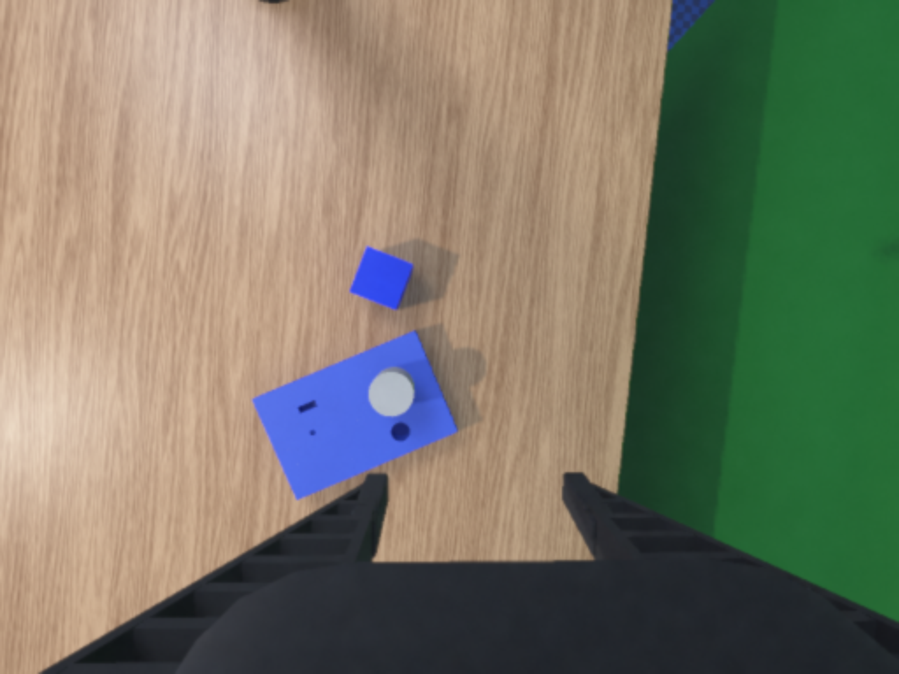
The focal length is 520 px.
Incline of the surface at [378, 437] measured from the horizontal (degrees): 0°
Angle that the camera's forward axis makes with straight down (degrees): 4°
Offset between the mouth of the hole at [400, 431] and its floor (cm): 2 centimeters
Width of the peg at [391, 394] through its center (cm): 4 centimeters
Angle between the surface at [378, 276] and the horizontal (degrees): 0°
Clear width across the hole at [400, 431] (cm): 2 centimeters
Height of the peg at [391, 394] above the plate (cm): 4 centimeters
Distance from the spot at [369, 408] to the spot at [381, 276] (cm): 12 centimeters
